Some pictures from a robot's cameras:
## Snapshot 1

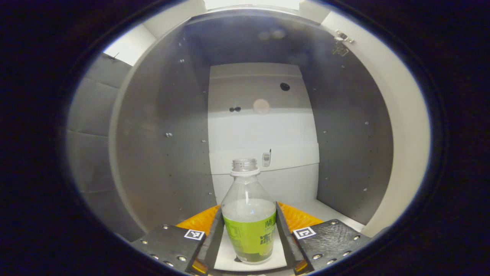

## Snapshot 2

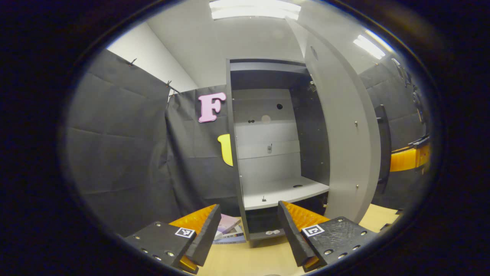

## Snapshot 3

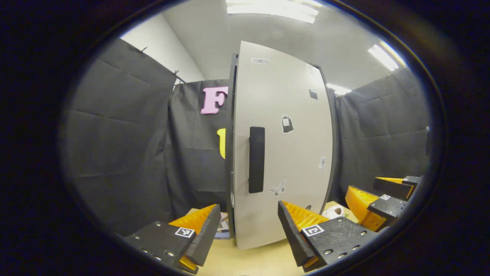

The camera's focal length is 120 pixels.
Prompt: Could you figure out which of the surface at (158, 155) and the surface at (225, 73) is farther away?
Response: The surface at (225, 73)

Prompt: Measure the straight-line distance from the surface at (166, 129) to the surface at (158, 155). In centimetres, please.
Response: 30.0 cm

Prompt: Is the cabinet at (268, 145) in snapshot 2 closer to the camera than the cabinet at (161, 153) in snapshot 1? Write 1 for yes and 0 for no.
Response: 0

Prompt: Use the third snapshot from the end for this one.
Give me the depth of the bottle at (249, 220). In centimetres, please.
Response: 10.0 cm

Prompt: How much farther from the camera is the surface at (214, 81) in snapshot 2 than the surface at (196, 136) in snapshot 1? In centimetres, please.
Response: 254.5 cm

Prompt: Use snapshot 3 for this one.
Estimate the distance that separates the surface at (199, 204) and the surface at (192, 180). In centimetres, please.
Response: 27.4 cm

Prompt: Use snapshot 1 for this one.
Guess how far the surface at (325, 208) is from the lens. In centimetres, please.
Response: 29.5 cm

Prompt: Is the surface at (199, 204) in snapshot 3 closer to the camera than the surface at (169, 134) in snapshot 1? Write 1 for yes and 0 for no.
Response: 0

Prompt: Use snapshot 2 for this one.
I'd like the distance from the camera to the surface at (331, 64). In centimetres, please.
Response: 28.7 cm

